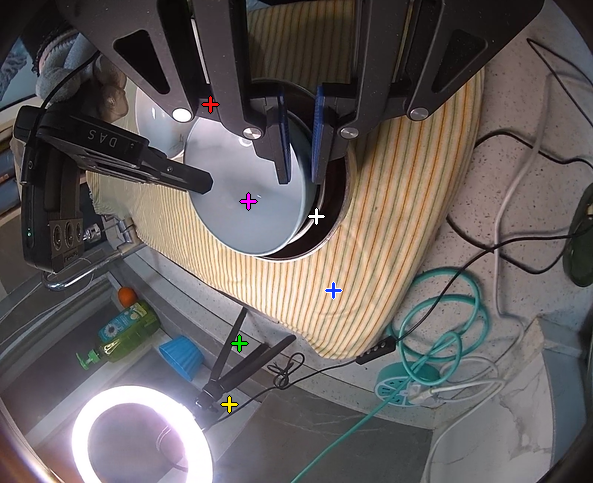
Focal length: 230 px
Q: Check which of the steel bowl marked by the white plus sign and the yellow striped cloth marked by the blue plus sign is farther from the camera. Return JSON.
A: {"answer": "yellow striped cloth"}
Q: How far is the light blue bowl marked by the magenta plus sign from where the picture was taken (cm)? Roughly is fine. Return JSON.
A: {"answer_cm": 19}
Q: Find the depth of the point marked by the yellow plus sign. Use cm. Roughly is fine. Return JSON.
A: {"answer_cm": 41}
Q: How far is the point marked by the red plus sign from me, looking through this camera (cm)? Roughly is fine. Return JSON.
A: {"answer_cm": 7}
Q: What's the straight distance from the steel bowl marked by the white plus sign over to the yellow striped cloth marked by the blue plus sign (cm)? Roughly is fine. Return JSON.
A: {"answer_cm": 14}
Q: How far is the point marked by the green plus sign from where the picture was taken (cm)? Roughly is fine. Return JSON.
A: {"answer_cm": 44}
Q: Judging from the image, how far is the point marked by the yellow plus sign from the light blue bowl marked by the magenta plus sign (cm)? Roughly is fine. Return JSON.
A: {"answer_cm": 50}
